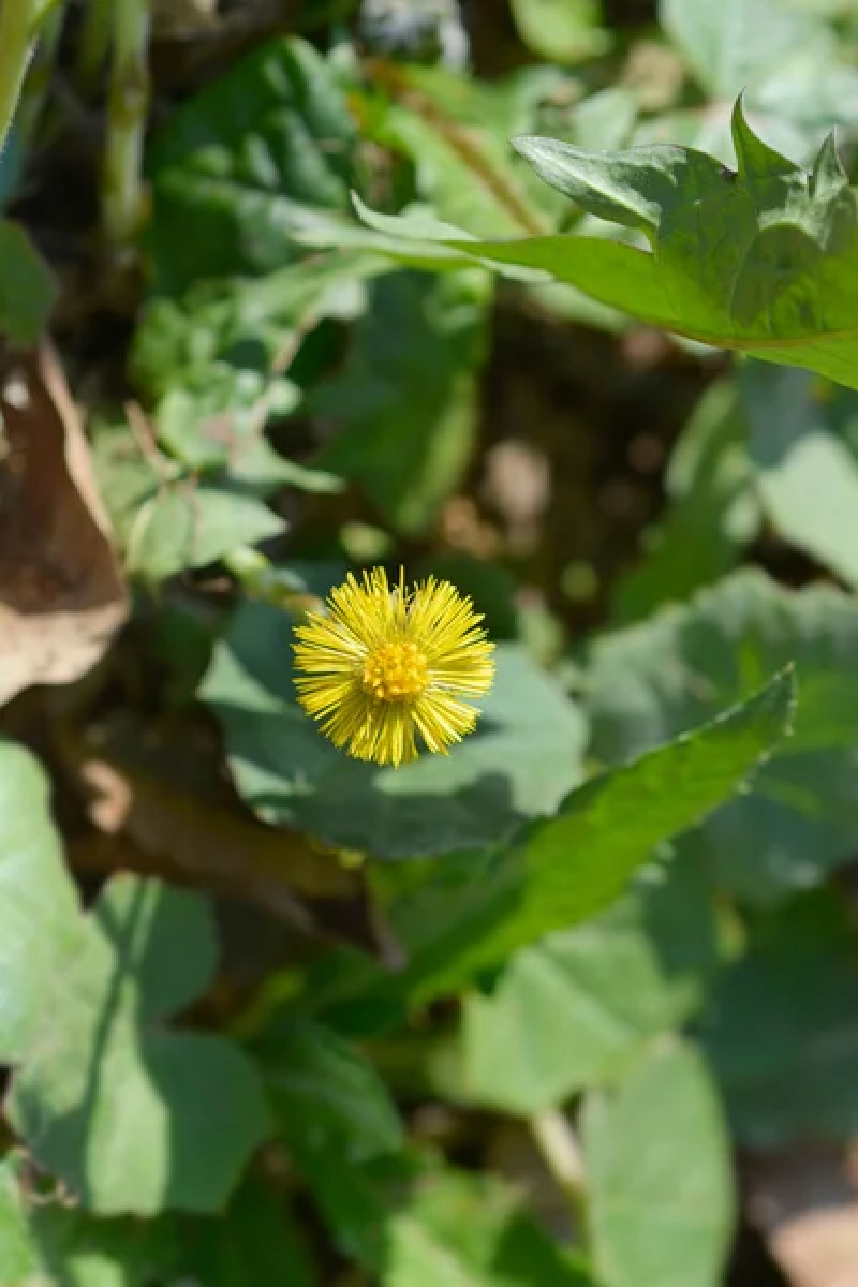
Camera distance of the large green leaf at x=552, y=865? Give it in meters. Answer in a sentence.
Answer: The large green leaf at x=552, y=865 sits 0.300 meters from the camera.
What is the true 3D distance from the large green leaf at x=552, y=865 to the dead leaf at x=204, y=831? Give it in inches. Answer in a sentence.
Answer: The vector from the large green leaf at x=552, y=865 to the dead leaf at x=204, y=831 has a length of 2.1 inches.
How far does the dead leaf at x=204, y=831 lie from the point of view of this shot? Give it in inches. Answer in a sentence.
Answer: The camera is separated from the dead leaf at x=204, y=831 by 12.9 inches.
